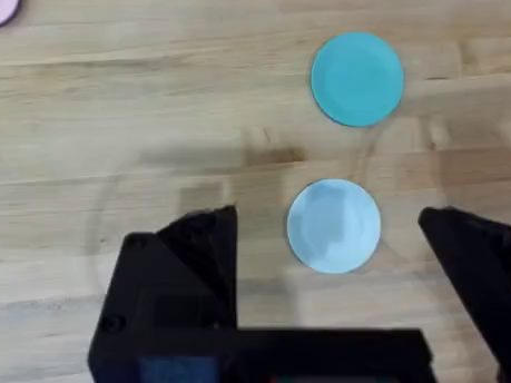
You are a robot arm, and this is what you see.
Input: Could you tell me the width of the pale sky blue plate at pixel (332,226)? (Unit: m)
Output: 0.116 metres
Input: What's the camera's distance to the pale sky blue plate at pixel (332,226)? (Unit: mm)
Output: 493 millimetres
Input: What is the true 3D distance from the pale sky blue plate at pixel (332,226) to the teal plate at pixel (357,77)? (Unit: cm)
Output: 18.5 centimetres
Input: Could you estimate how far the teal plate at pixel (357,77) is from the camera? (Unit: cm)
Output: 49.7 centimetres
